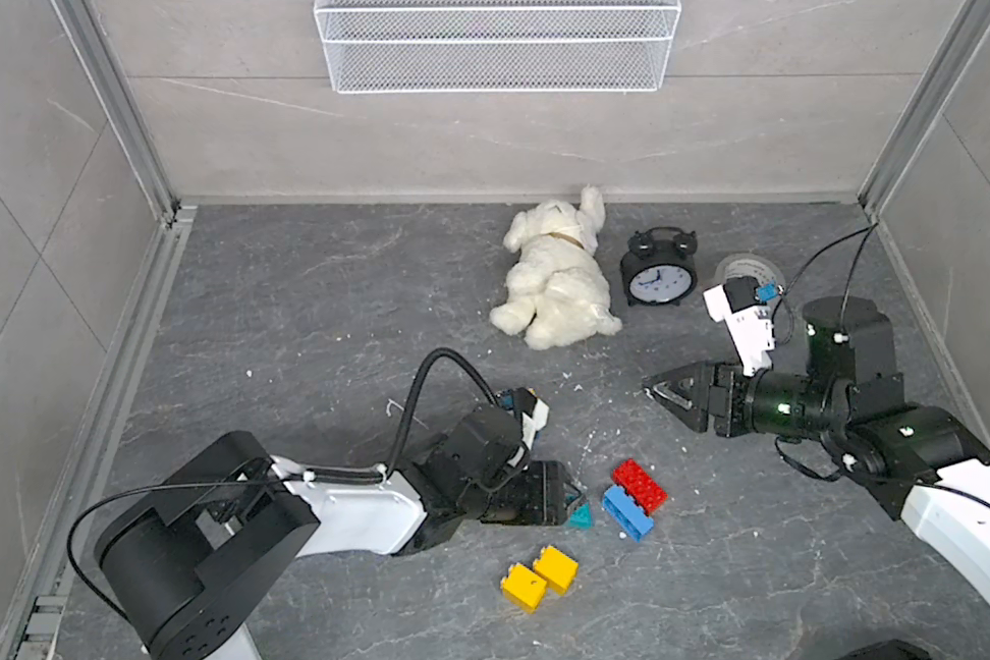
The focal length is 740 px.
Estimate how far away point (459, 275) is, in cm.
113.4
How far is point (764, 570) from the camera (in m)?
0.86
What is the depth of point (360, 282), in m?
1.13
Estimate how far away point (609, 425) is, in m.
0.97
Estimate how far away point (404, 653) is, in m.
0.80
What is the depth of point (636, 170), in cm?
122.6
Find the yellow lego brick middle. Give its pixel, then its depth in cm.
(559, 571), 83.1 cm
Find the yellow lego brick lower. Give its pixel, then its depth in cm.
(527, 588), 81.8 cm
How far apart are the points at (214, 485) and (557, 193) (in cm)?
86.8
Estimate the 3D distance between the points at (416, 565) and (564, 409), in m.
0.28
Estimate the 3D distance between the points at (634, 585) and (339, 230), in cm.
68.0
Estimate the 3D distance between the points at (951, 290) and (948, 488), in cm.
71.7
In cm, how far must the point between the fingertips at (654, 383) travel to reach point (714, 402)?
8.8
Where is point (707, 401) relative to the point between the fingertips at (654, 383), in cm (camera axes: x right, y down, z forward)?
2.8, 0.3, -8.8
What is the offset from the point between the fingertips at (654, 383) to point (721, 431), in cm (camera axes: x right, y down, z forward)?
3.8, 2.7, -9.9
